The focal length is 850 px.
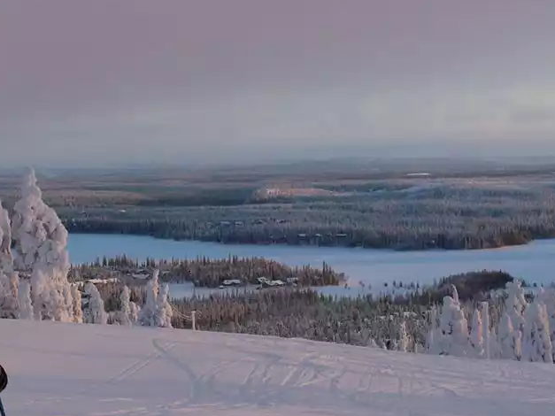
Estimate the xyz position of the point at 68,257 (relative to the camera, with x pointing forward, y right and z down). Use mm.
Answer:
(38750, -9712, 2269)

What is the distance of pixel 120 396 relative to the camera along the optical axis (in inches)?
455

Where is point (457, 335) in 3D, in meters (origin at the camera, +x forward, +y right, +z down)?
(62.15, 12.68, 9.20)

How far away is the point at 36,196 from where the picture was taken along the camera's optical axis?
1509 inches

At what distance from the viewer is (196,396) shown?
466 inches

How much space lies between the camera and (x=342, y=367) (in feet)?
49.0

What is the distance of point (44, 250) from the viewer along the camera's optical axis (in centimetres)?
3821

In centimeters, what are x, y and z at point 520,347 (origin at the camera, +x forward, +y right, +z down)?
(6120, 1681, 981)

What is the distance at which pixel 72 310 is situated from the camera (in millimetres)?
40896

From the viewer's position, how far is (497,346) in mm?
63614

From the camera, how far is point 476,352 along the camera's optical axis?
62.1m

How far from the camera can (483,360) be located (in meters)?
17.2
